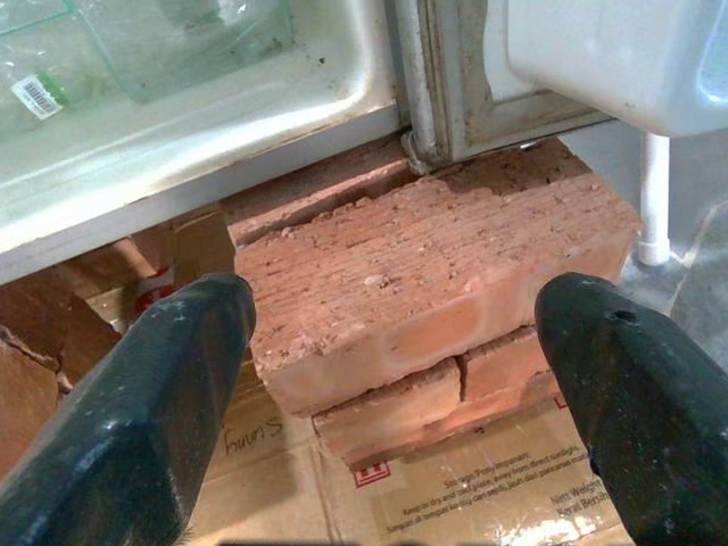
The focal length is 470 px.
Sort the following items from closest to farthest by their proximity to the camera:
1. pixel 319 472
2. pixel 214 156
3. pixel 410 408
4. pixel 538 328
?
pixel 538 328
pixel 214 156
pixel 410 408
pixel 319 472

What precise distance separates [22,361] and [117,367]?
299 millimetres

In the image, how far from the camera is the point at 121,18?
27.2 centimetres

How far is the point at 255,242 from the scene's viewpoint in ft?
0.910

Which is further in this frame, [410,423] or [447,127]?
[410,423]

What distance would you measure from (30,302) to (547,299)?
0.351 m

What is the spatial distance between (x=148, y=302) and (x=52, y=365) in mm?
224

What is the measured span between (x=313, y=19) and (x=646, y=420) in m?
0.283

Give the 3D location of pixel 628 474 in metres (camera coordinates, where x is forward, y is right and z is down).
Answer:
(0.071, 0.041, 0.031)

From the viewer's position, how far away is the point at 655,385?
0.205 feet

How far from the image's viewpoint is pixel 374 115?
26.1 centimetres

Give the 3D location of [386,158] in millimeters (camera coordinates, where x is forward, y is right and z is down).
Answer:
(290, 14, -72)

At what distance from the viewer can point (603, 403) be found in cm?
7.6

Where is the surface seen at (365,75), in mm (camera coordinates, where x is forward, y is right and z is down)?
(249, 1, -107)

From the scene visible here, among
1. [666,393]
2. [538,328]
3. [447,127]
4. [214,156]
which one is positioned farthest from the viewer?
[214,156]

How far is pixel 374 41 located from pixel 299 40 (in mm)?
99

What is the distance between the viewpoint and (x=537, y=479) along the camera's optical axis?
0.352 metres

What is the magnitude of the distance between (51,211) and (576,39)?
26.3 cm

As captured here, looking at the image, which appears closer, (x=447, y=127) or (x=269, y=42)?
(x=447, y=127)

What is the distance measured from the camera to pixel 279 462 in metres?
0.400

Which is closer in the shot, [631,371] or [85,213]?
[631,371]

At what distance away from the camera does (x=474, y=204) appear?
257 millimetres

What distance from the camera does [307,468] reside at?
0.392 m
